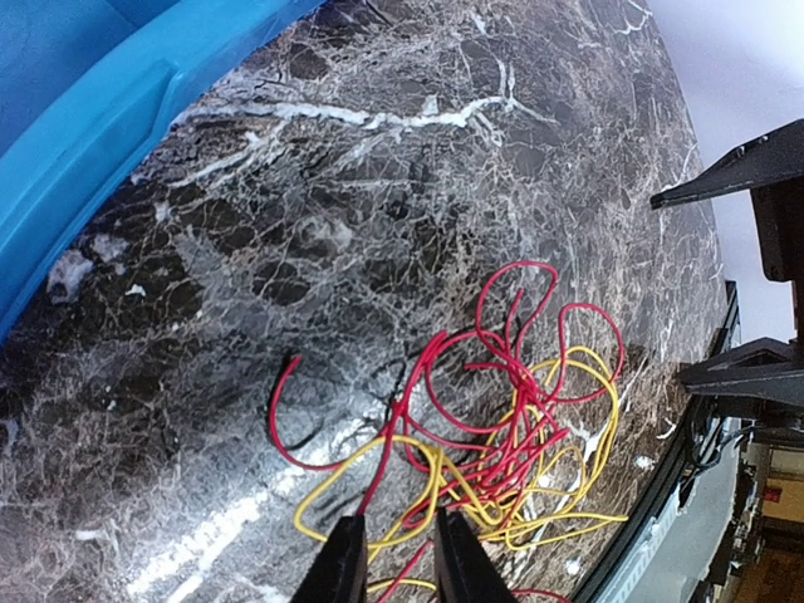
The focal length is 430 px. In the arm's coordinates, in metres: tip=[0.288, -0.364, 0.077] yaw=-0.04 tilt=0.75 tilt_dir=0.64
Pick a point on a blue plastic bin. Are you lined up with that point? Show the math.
Blue plastic bin: at (98, 74)
Spot straight below the gripper: (298, 462)
Offset right in the picture ≈ -0.066 m
Offset up in the picture ≈ 0.097 m
Picture right, in the arm's axes = (cos(yaw), sin(yaw)) = (cos(-0.04), sin(-0.04)) = (0.999, -0.040)
Picture up, in the arm's axes = (-sin(yaw), cos(yaw)) = (0.040, 0.999)
Move = offset right × picture right + offset up × picture up = -0.066 × (0.999, -0.040) + 0.097 × (0.040, 0.999) = (-0.062, 0.100) m
New position = tip + move = (0.288, -0.364) + (-0.062, 0.100) = (0.226, -0.264) m
Distance to move = √((-0.062)² + 0.100²) = 0.118 m
Lined up (within 0.02 m)? 0.118 ≥ 0.02, so no
